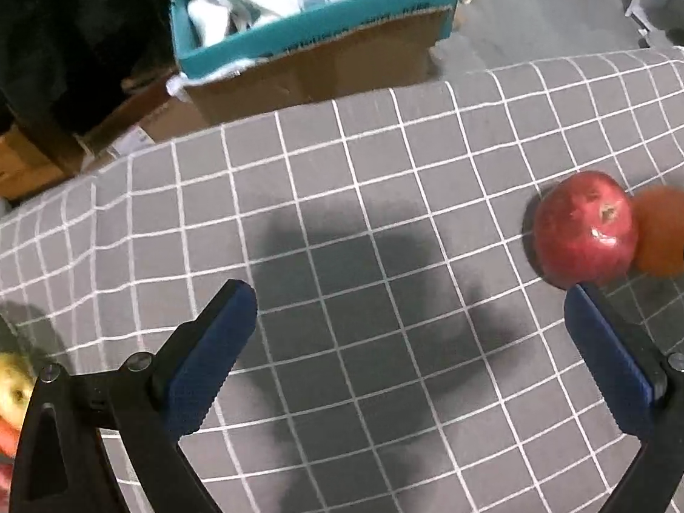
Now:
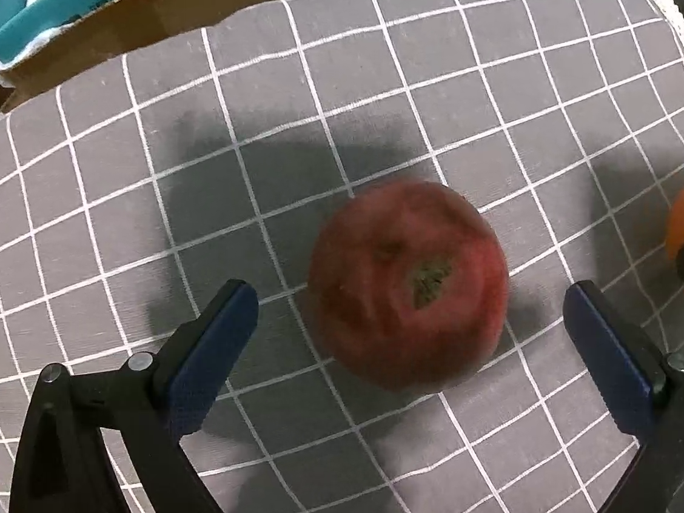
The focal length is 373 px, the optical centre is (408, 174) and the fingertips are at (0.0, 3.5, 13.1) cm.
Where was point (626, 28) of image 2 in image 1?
[681, 91]
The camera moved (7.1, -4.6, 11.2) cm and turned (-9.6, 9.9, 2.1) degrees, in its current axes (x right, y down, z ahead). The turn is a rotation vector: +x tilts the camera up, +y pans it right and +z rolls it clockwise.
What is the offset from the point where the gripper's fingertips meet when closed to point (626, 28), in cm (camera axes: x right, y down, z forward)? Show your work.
In image 1: (681, 91)
Lens distortion: too large to triangulate
Estimated depth: about 20.2 cm
Right of the camera: about 14.4 cm
Down from the camera: about -9.7 cm
From the fingertips = (right, down, depth) - fingertips = (14.4, -9.7, 20.2) - (0.0, 3.5, 13.1) = (14.4, -13.2, 7.1) cm
If I closed now, would that point be between the fingertips? no
